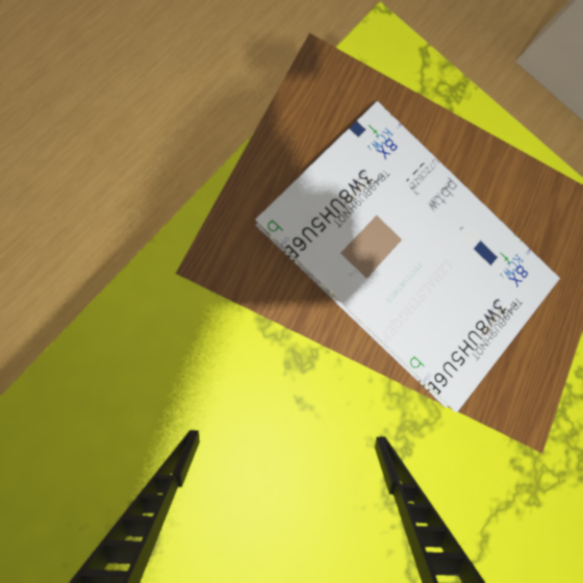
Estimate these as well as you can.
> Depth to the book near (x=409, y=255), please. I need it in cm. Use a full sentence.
The book near (x=409, y=255) is at a depth of 25.1 centimeters.
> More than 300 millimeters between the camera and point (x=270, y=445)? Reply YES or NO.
NO
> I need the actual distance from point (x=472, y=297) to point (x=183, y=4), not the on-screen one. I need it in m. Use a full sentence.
The straight-line distance between point (x=472, y=297) and point (x=183, y=4) is 1.340 meters.
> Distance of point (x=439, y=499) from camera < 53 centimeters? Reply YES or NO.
YES
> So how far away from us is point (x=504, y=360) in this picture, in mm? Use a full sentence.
From the viewpoint of this photo, point (x=504, y=360) is 267 millimeters away.
